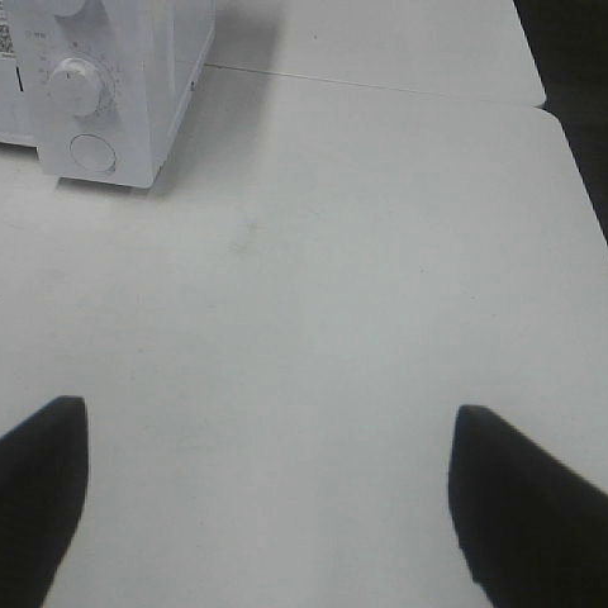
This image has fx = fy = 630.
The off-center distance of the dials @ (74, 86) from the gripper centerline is 13.5 cm left.
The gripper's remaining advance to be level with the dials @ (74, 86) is 36.8 cm.
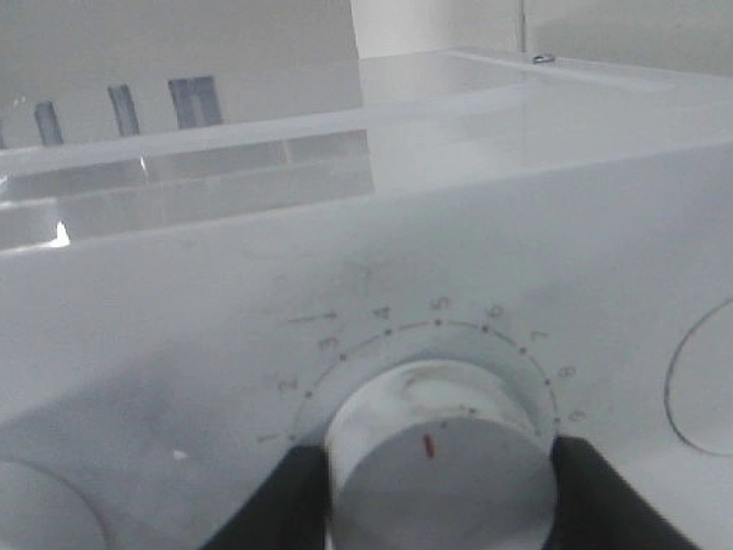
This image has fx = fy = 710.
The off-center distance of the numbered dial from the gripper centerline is 0.2 cm right.
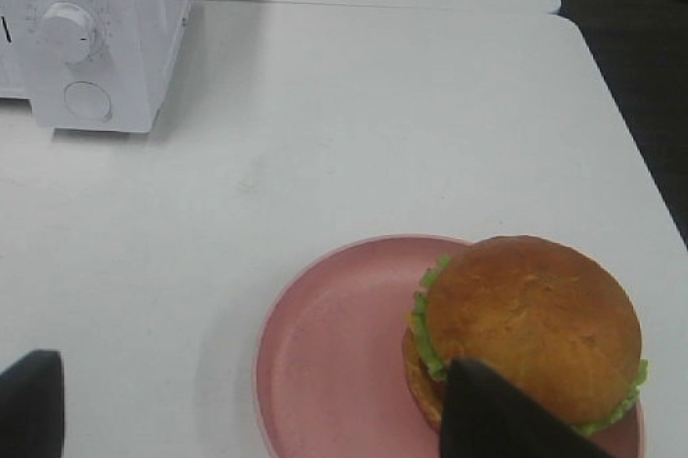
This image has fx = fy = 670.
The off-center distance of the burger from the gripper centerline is 11.6 cm right.
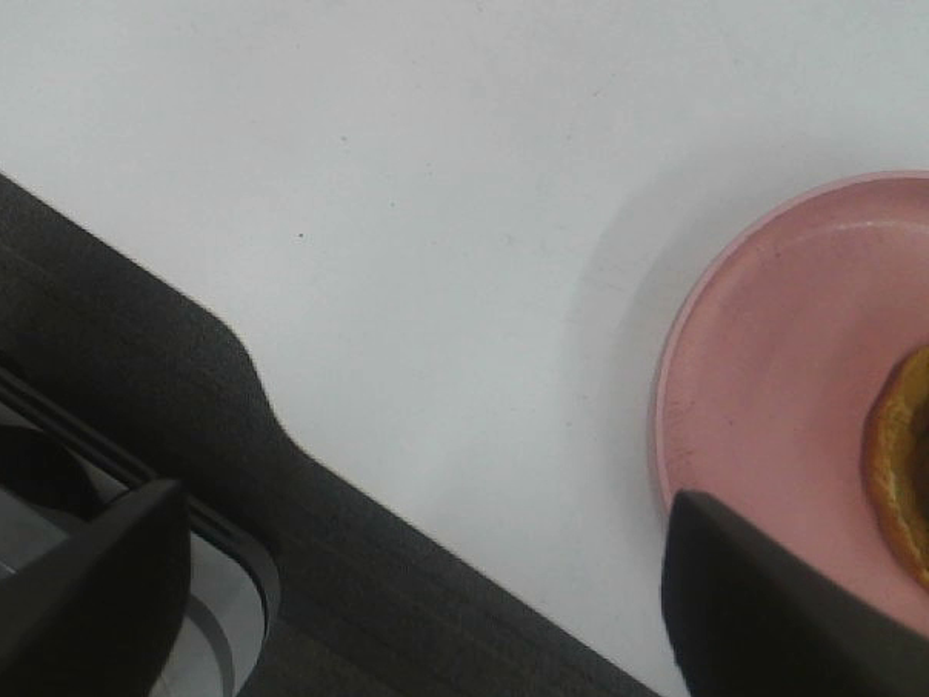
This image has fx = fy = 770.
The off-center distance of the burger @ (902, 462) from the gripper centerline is 17.3 cm right.
